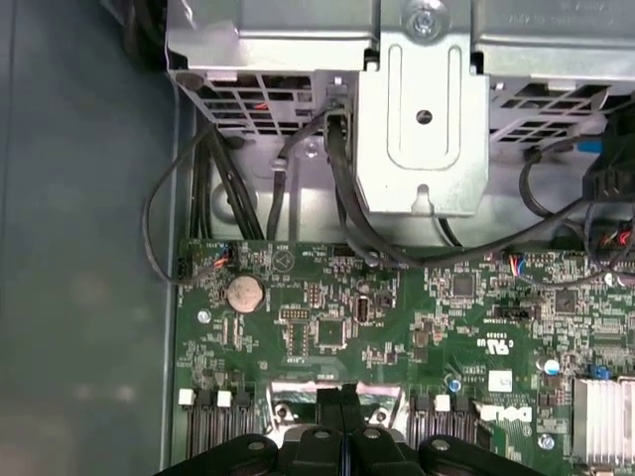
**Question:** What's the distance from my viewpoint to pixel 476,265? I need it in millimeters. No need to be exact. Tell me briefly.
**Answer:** Depth: 223 millimeters.

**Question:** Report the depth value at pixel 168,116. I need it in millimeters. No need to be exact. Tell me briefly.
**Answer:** It's 210 millimeters away.

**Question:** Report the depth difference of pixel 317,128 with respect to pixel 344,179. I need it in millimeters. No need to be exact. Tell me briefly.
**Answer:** by 49 millimeters

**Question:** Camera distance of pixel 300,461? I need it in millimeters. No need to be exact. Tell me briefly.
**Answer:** It's roughly 90 millimeters from the lens.

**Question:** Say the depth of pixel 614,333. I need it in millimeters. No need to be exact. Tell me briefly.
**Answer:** About 219 millimeters.

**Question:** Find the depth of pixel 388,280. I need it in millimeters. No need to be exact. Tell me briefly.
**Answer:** About 223 millimeters from the camera.

